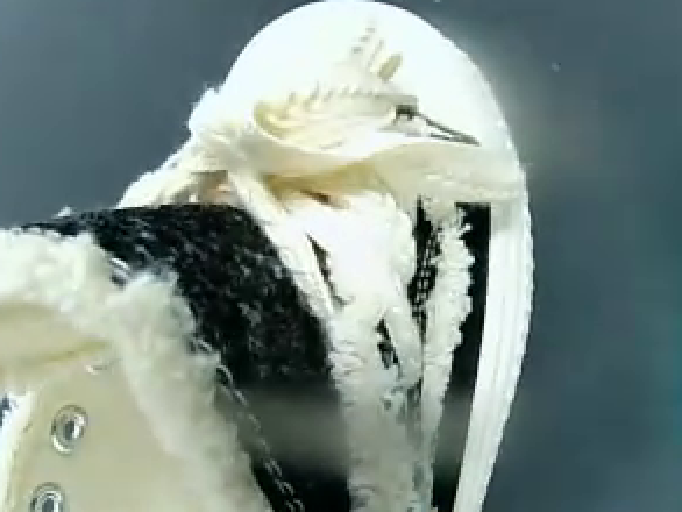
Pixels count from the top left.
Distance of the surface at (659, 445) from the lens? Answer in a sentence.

That's 0.232 m.

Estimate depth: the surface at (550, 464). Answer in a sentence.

It's about 0.227 m away.

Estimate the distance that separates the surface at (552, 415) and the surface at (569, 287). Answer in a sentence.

The distance is about 0.068 m.

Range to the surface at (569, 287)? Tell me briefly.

Depth: 0.227 m.

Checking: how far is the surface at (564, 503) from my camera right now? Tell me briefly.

Looks like 0.228 m.

